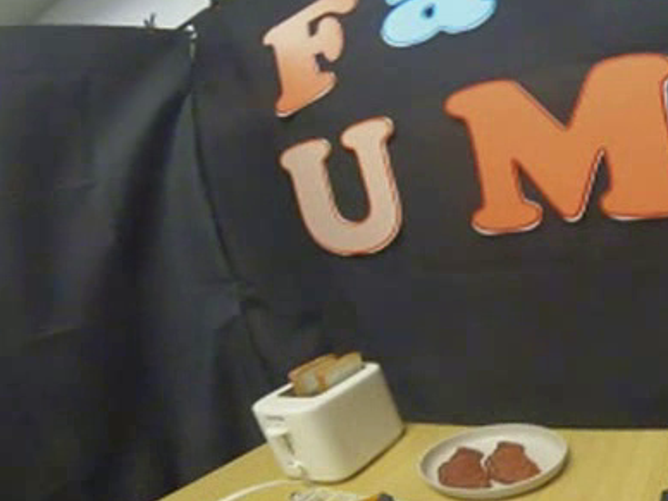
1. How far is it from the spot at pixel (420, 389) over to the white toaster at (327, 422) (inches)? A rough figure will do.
11
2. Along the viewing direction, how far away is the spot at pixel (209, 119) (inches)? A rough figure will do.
49
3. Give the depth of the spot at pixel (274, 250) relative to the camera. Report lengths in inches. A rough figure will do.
45
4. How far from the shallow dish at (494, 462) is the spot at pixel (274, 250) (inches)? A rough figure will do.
27
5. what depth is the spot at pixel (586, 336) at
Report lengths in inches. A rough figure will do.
29
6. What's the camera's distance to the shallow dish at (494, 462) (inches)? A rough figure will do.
25
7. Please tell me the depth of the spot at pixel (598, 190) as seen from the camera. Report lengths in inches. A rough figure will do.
27
